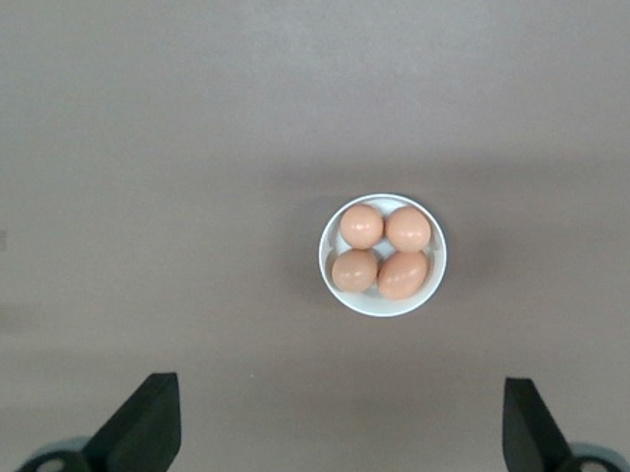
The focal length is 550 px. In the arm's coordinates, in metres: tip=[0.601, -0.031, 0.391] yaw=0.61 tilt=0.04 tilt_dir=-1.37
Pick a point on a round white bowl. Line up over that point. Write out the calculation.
Round white bowl: pixel (382, 254)
Where the gripper would land: (372, 195)
Offset right in the picture: about 0.009 m
Offset up in the picture: about -0.059 m
Picture right, in the arm's axes = (cos(yaw), sin(yaw)) = (cos(0.61), sin(0.61)) = (0.820, 0.573)
Picture up, in the arm's axes = (-sin(yaw), cos(yaw)) = (-0.573, 0.820)
Move = offset right * picture right + offset up * picture up = 0.009 * (0.820, 0.573) + (-0.059) * (-0.573, 0.820) = (0.041, -0.043) m
Target = tip + move = (0.601, -0.031) + (0.041, -0.043) = (0.642, -0.074) m
Length of the move = sqrt(0.041^2 + (-0.043)^2) = 0.059 m
Already lined up (within 0.02 m)? 0.059 >= 0.02, so no
